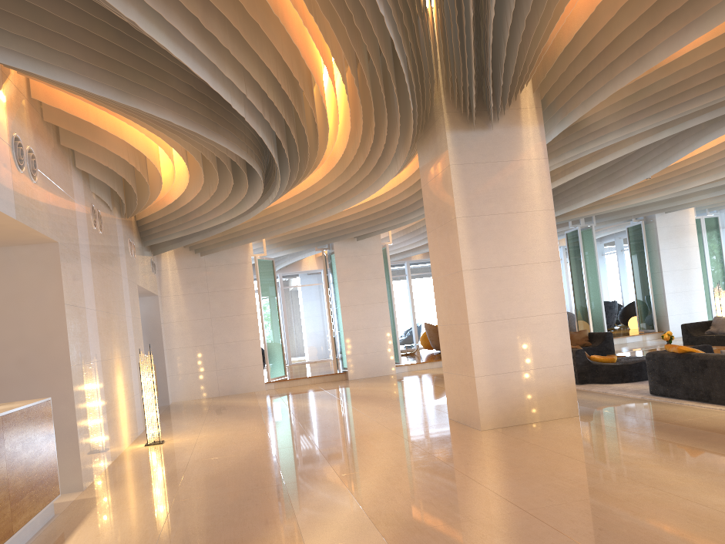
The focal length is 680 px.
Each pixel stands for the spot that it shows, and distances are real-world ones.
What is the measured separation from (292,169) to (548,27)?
193 inches

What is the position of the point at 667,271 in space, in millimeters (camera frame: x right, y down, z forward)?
(8596, -9, 19126)

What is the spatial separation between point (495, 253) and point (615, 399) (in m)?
2.81

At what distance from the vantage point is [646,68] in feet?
21.7

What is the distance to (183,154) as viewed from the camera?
9646mm

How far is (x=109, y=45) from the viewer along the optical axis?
221 inches

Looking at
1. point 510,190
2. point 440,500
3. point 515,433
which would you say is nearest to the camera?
point 440,500

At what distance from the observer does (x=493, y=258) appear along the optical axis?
8054 millimetres

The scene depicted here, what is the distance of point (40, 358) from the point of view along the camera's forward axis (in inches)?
279

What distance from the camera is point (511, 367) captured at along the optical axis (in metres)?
7.97

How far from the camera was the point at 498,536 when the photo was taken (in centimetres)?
412

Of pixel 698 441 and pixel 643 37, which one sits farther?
pixel 643 37

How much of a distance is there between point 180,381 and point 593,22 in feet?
43.4

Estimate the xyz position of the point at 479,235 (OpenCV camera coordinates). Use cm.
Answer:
(138, -43, 805)

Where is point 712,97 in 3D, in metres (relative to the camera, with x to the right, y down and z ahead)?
(4.06, -2.02, 7.96)

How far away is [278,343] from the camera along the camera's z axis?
1796 cm

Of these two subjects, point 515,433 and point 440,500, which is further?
point 515,433

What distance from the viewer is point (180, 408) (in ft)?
49.2

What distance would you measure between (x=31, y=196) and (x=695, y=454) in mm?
6298

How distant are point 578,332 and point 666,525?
11.9 m

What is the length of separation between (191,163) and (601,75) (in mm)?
6976

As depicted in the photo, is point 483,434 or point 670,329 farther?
point 670,329

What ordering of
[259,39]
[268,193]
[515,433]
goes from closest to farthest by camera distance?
[259,39] < [515,433] < [268,193]
